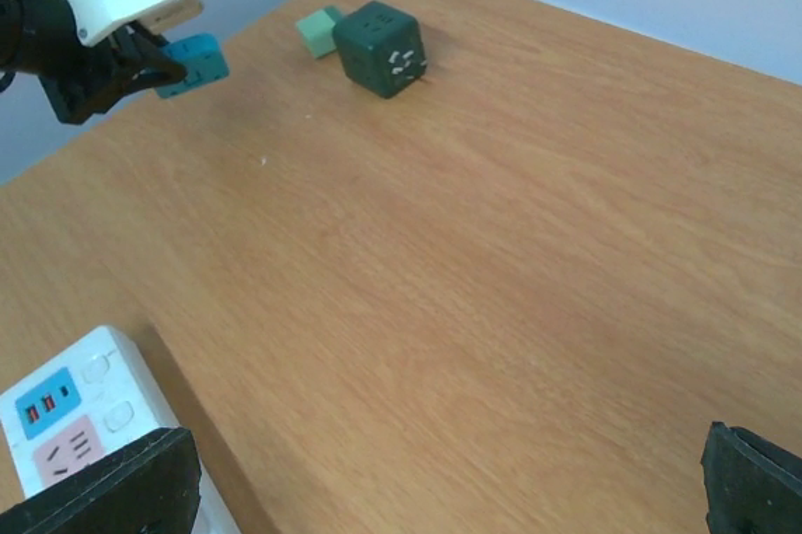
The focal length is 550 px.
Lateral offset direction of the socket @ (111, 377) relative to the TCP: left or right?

left

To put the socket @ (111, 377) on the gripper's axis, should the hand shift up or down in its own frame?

down

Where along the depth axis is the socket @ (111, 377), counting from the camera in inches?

13.0

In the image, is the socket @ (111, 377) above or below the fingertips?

above

